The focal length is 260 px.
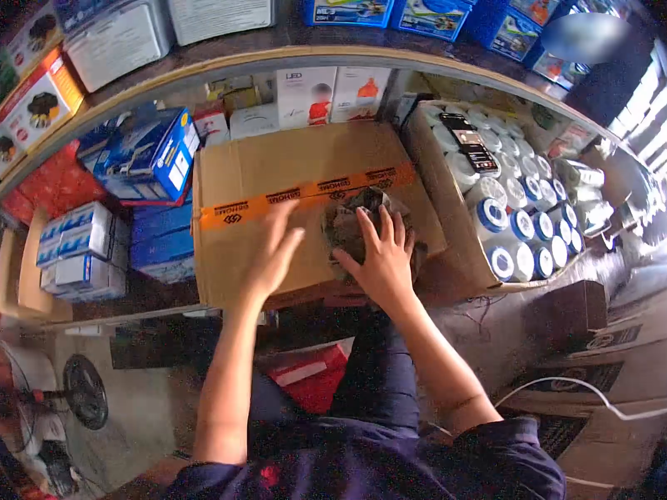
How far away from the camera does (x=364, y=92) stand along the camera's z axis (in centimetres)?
44.3

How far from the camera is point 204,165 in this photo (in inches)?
17.51

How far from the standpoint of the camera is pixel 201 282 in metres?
0.36

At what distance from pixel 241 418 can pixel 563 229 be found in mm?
731

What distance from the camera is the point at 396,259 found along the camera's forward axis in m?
0.34

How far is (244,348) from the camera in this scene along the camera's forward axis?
299 millimetres

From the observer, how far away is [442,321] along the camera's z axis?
1055mm

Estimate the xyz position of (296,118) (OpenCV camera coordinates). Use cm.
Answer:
(-7.4, -26.6, 46.4)

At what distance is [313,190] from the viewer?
468 mm

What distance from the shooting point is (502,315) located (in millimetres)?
1089

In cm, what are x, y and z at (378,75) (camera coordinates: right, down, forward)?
(8.6, -33.7, 40.6)

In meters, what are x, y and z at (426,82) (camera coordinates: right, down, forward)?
(0.217, -0.397, 0.479)

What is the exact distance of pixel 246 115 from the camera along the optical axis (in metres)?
0.50
